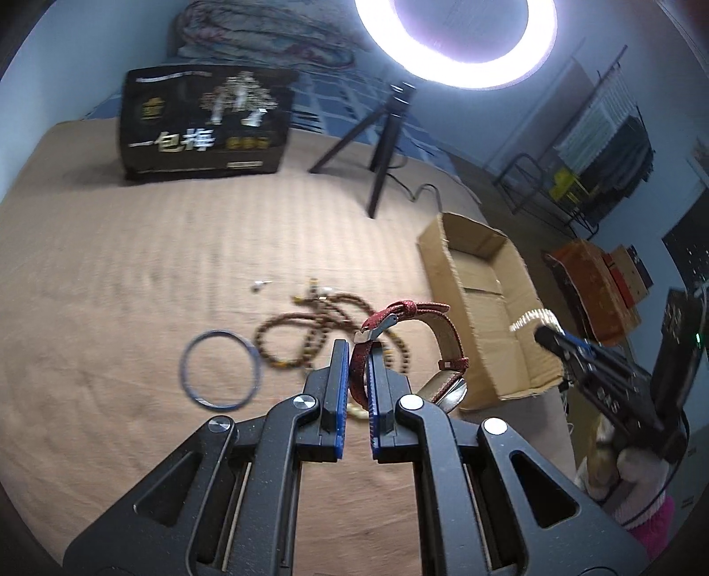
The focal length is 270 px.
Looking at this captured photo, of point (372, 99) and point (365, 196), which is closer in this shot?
point (365, 196)

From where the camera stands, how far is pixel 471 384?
9.89 inches

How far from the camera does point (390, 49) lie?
236 millimetres

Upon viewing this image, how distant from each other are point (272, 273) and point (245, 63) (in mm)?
916

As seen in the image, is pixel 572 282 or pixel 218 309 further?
pixel 572 282

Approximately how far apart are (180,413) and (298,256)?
206mm

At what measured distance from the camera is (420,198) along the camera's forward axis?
0.49m

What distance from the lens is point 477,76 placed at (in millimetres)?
255

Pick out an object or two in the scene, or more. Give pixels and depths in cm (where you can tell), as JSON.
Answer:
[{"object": "thin blue bangle", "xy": [220, 373]}, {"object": "box", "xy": [482, 310], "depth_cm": 36.9}, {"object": "black printed bag", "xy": [204, 124], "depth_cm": 26.1}, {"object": "ring-light tripod", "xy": [380, 146]}, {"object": "wristwatch", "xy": [425, 341], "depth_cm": 30.5}, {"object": "pearls", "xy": [531, 315]}]

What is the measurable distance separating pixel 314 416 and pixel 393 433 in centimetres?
2.4

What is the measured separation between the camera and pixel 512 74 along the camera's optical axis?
0.785 ft

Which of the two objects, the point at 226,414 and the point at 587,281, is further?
the point at 587,281

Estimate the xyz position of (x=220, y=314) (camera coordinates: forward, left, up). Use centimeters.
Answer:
(23.0, 12.5, -3.3)

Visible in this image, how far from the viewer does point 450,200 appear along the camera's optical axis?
544 mm

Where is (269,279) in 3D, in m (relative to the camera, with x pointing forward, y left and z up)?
(0.272, 0.088, 0.000)

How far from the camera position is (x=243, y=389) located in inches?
7.95

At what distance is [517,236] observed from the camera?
145.0cm

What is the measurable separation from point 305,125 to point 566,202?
2.20 m
